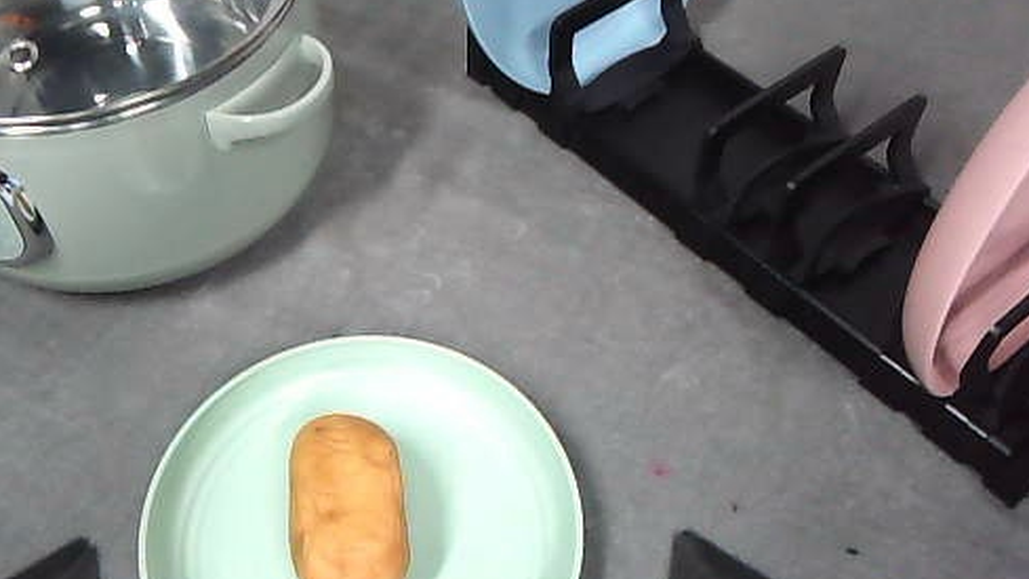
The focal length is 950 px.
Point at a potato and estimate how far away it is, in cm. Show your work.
Pixel: (350, 525)
Endpoints: (291, 511), (405, 511)
Span in pixels = 405 - 291 = 114 px
Actual span ≈ 4.9 cm
Distance = focal length · actual span / span in pixels = 950 · 4.9 / 114 = 40.8 cm
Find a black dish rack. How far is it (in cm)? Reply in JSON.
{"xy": [851, 224], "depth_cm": 51.5}
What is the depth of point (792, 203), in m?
0.48
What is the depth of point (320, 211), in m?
0.57
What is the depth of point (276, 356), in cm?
48.4
